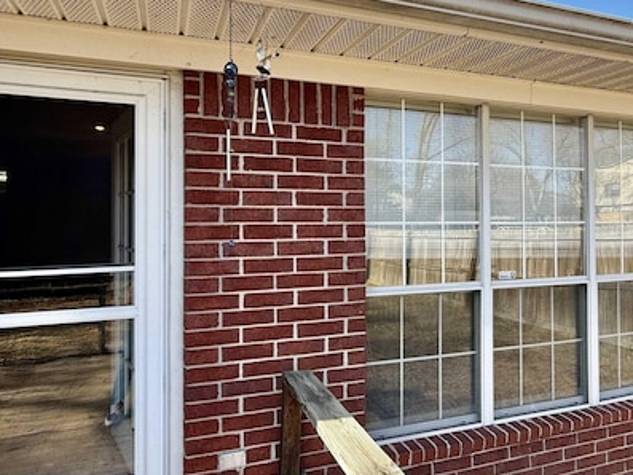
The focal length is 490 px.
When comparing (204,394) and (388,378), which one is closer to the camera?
(204,394)

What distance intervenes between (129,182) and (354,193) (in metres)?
1.01

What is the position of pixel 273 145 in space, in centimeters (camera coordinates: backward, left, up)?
(-215, 19, 41)

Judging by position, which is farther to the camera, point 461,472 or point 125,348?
point 461,472

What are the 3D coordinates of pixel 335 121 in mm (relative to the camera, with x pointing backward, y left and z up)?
(-2269, -86, 540)

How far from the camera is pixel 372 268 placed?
8.25ft

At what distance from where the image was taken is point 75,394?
2.05 metres

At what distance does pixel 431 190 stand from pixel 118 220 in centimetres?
157

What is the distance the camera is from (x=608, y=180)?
310cm

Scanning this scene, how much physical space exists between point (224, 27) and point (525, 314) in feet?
7.48

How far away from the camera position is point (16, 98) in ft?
5.95

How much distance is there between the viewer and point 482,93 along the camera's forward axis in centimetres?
253

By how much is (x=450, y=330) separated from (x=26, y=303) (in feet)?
6.77

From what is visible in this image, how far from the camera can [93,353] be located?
201 cm

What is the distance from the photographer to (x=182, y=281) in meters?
2.04

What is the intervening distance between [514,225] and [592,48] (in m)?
1.03

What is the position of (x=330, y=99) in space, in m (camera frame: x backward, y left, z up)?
(-2.26, -0.06, 0.64)

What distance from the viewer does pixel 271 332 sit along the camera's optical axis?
2.17m

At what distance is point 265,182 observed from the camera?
2145 millimetres

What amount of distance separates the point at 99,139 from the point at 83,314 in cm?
72

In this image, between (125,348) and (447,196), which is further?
(447,196)
